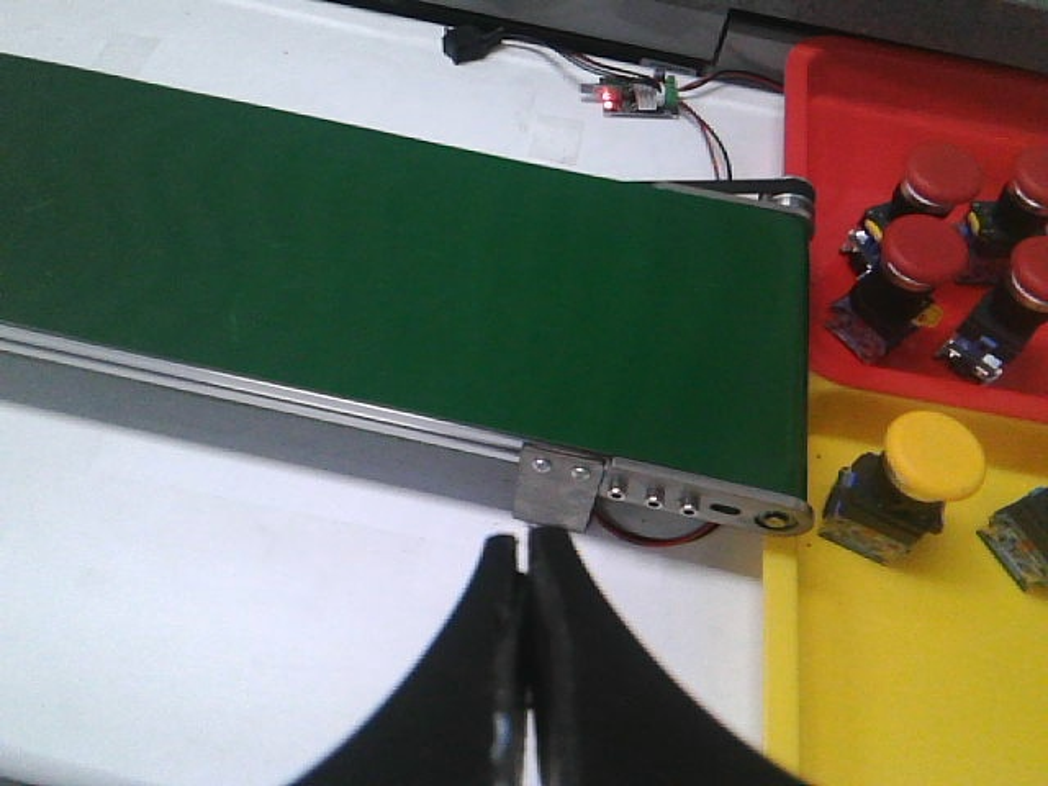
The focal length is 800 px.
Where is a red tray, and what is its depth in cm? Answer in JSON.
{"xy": [863, 102], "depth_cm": 52.1}
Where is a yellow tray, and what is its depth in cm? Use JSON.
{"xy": [907, 667], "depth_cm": 34.0}
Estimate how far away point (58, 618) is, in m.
0.329
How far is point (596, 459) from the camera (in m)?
0.310
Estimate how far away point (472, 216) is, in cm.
36.8
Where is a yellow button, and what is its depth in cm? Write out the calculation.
Position in the image: (937, 462)
Edge pixels: (885, 456), (983, 456)
Apparent size = 983 − 885 = 98 px
True size ≈ 3.6 cm
Distance from the camera = focal length × true size ÷ apparent size = 800 × 3.6 ÷ 98 = 29.4 cm
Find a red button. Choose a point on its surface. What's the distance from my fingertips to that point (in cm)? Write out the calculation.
Where the fingertips would meet: pixel (539, 595), depth ≈ 11.7 cm
Red button: pixel (944, 176), depth ≈ 39.0 cm
Ahead = object depth − fingertip depth = 39.0 − 11.7 = 27.3 cm
Right of the fingertips ≈ 20.1 cm
Down from the fingertips ≈ -12.7 cm
Total distance = √(ahead² + right² + down²) = √(27.3² + 20.1² + (-12.7)²) = 36.2 cm
